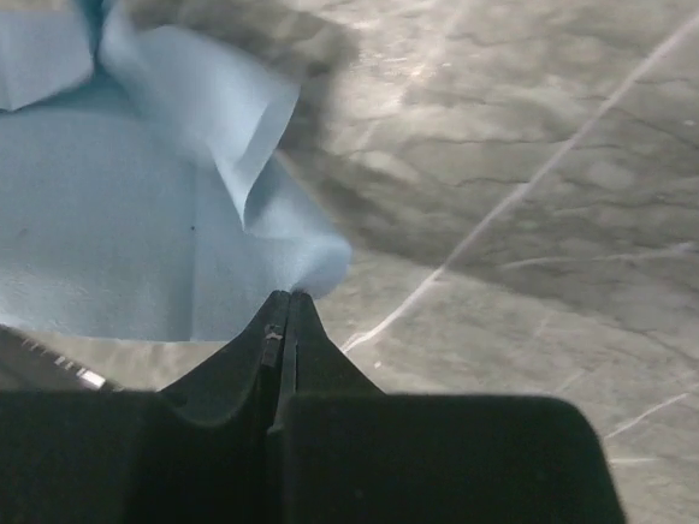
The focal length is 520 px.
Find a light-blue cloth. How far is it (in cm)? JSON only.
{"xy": [40, 146], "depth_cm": 12.9}
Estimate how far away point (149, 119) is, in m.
0.14
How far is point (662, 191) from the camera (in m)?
0.12
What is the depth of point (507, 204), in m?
0.14
